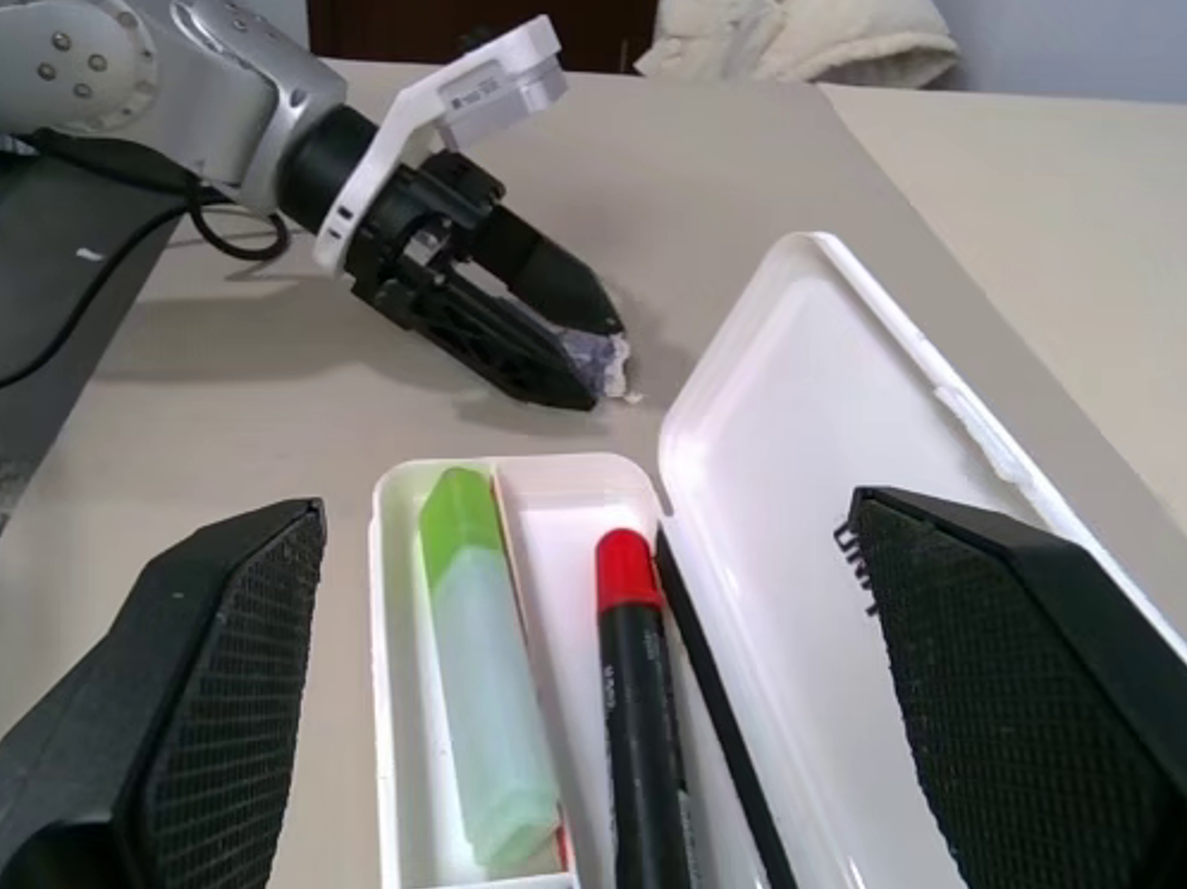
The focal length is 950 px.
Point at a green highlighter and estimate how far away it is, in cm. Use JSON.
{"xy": [509, 794], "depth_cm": 20.3}
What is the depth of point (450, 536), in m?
0.260
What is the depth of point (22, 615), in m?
0.259
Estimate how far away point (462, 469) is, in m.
0.281
